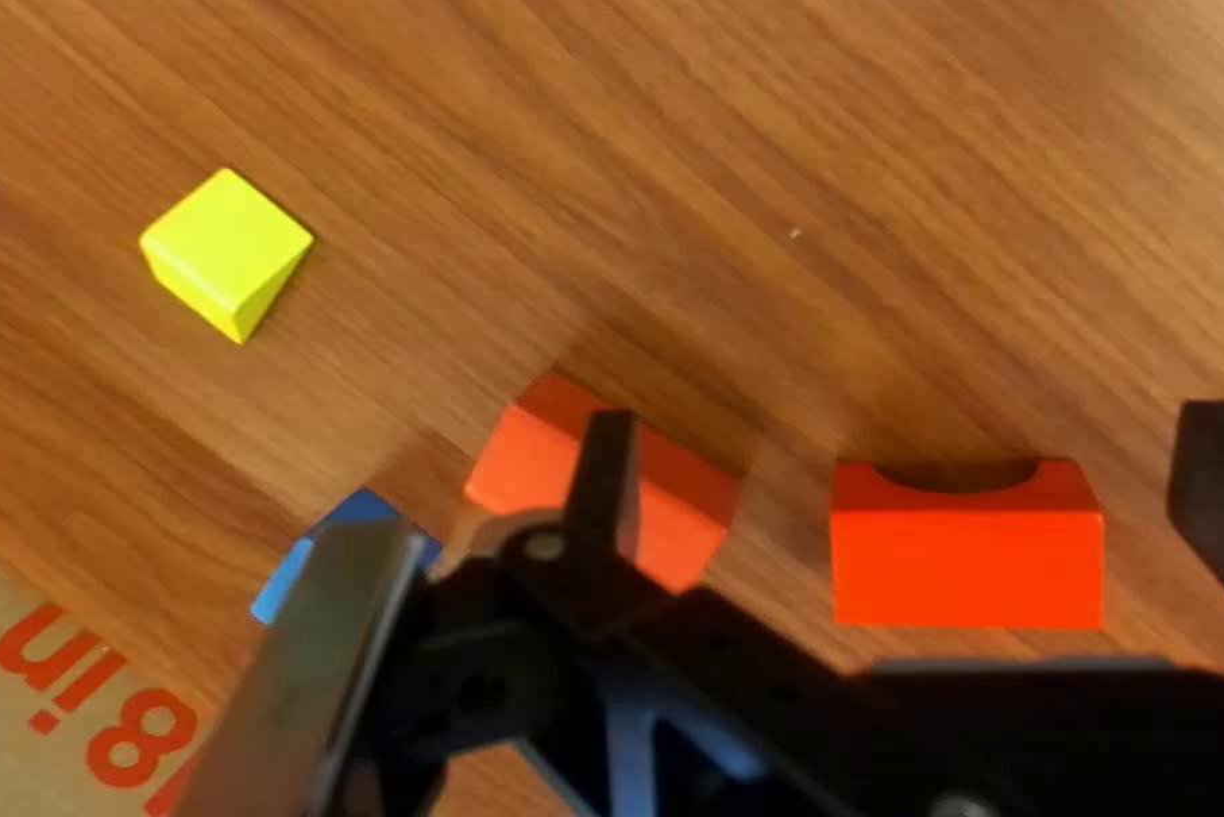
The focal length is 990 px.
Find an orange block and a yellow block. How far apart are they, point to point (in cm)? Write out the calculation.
Orange block: at (949, 558), depth ≈ 22.9 cm
Yellow block: at (223, 247), depth ≈ 24.6 cm
Difference across the image ≈ 19.1 cm
Depth difference = 24.6 - 22.9 = 1.7 cm
Total distance = √(difference across the image² + depth difference²) = √(19.1² + 1.7²) = 19.2 cm
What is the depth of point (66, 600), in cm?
30.4
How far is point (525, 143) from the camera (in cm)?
24.4
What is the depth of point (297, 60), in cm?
24.7
